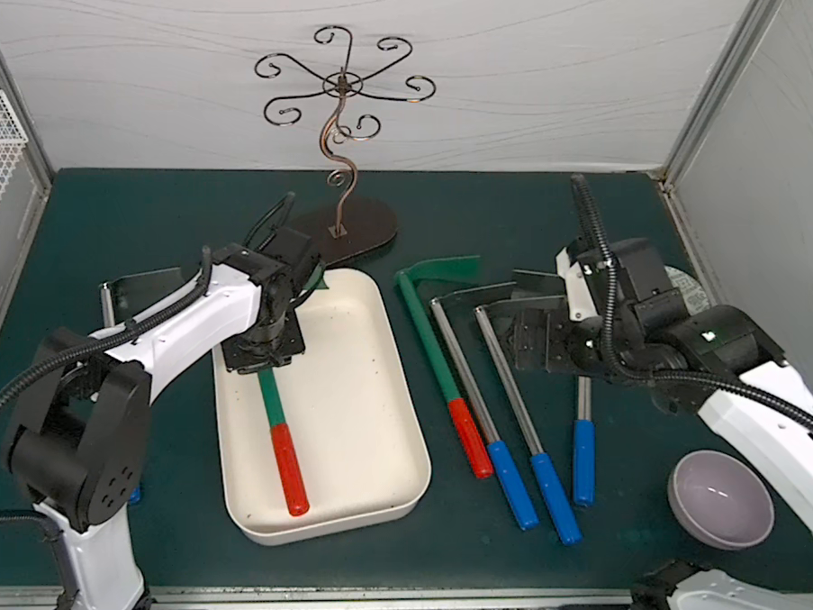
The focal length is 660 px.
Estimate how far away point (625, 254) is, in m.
0.58
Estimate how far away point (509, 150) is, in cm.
123.3
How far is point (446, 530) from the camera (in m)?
0.83
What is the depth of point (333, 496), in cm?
85.9
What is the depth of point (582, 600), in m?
0.78
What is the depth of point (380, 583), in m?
0.80
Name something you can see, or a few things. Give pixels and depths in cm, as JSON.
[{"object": "metal jewelry tree stand", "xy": [340, 82], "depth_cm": 90.9}, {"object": "purple bowl", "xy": [729, 503], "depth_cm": 83.6}]
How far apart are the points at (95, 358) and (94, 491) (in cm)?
9.9
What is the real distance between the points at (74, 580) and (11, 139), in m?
0.50
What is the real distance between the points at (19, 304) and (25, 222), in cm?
20.0
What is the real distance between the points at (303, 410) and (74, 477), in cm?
48.1
